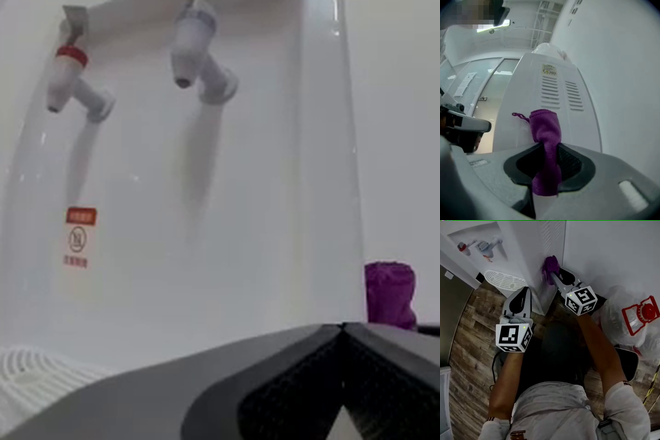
1. The point at x=395, y=416 and the pale tap at x=194, y=52: which of them is farther from the lens?
A. the pale tap at x=194, y=52 B. the point at x=395, y=416
A
2. How far into the scene is the point at x=282, y=148, counting from the camera?
A. 0.491 m B. 0.288 m C. 0.169 m D. 0.839 m
C
3. In terms of depth, which comes first from the camera: the point at x=312, y=168 or the point at x=221, y=168?
A. the point at x=221, y=168 B. the point at x=312, y=168
B
4. How far does the camera sit from the point at x=140, y=164?
A. 0.213 m B. 0.350 m
A
5. If I'm looking through this camera, how far away is the point at x=140, y=345?
A. 0.414 m B. 0.192 m
B
6. How far off is the pale tap at x=194, y=52 from the point at x=245, y=114?
A. 0.054 m B. 0.030 m C. 0.017 m D. 0.009 m
A
7. How far is the point at x=245, y=114 from me, looking through this camera?
A. 0.119 m B. 0.077 m C. 0.285 m D. 0.184 m
D
